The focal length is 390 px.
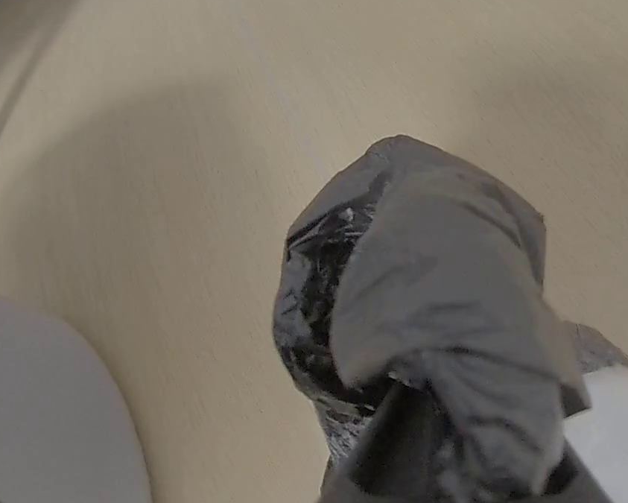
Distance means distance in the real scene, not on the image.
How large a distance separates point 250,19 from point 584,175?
0.256m

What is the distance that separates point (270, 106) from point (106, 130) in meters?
0.139

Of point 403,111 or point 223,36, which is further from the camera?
point 223,36

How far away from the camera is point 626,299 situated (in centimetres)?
13.6

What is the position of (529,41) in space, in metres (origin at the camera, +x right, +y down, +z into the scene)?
(0.124, -0.124, 0.182)

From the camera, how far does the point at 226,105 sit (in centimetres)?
24.4

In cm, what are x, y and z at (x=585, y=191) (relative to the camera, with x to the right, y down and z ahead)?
(12.8, -2.4, 15.3)

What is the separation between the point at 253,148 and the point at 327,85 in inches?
2.27

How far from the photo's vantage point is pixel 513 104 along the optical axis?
17.6 centimetres

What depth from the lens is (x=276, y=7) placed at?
0.259 m

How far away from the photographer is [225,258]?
0.213m

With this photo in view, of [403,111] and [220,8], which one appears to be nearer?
[403,111]

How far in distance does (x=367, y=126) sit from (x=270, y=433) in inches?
6.33

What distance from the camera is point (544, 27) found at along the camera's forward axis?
0.592 feet

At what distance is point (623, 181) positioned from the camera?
146mm

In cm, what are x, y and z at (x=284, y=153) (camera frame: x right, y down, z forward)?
(-1.8, -5.4, 21.7)

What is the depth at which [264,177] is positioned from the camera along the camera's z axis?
0.218 m

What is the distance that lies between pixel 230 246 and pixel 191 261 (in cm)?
2.5

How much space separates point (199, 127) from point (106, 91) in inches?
4.69

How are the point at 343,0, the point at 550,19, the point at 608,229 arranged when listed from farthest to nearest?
the point at 343,0 → the point at 550,19 → the point at 608,229

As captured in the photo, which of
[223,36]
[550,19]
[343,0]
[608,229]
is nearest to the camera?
[608,229]

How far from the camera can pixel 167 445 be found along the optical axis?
0.656 ft

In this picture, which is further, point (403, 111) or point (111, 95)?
point (111, 95)
